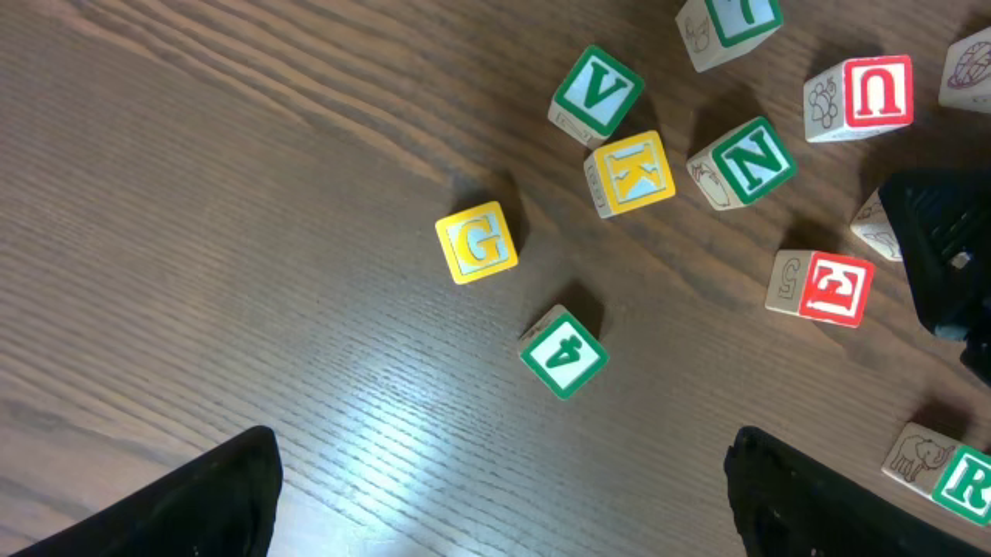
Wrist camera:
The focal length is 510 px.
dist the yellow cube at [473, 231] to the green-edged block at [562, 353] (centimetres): 6.8
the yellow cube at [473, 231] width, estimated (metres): 0.030
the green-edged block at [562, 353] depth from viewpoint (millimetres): 225
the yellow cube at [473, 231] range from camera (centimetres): 22.2
